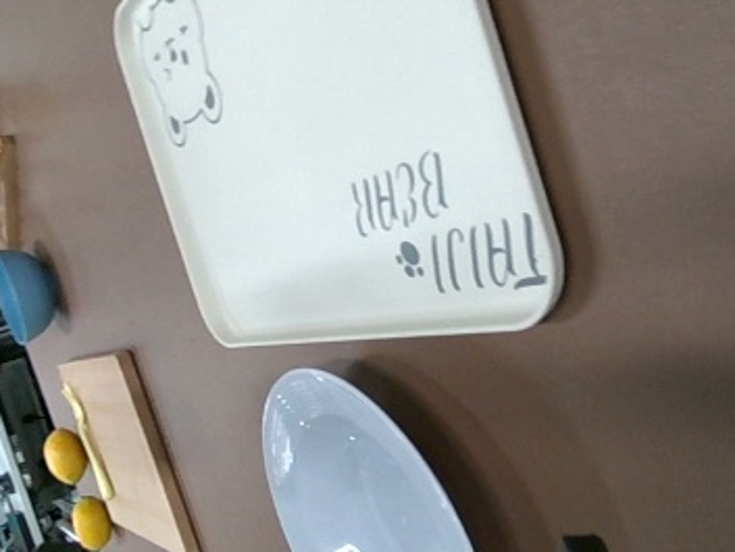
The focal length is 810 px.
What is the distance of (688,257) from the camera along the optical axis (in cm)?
28.0

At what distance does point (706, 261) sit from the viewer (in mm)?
274

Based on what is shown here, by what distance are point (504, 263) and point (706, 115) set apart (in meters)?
0.117

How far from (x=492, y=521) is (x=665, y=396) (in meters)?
0.151

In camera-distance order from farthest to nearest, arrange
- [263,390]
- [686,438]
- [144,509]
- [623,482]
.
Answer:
[144,509], [263,390], [623,482], [686,438]

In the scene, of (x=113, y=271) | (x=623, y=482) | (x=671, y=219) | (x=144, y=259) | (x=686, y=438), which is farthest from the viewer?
(x=113, y=271)

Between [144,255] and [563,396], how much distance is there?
19.56 inches

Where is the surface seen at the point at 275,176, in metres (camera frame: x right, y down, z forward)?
(-0.056, -0.062, 0.496)

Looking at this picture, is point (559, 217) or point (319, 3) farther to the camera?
point (319, 3)

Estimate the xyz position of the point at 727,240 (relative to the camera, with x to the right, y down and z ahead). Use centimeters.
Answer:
(12.0, -1.2, 26.5)

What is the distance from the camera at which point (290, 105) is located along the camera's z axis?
45.7cm

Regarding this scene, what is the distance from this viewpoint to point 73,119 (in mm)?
806

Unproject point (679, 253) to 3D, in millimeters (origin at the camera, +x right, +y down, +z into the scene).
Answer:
(110, -8, 282)

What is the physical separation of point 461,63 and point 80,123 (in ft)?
1.841

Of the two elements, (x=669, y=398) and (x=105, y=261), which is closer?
(x=669, y=398)

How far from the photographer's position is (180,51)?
0.549 m

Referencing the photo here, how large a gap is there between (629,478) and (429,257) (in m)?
0.136

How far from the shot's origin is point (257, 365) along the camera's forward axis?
0.611 meters

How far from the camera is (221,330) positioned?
620 millimetres

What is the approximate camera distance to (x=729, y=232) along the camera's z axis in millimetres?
264

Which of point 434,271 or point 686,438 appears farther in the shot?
point 434,271

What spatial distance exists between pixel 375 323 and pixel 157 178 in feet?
0.984

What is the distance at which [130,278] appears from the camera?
80.5 cm
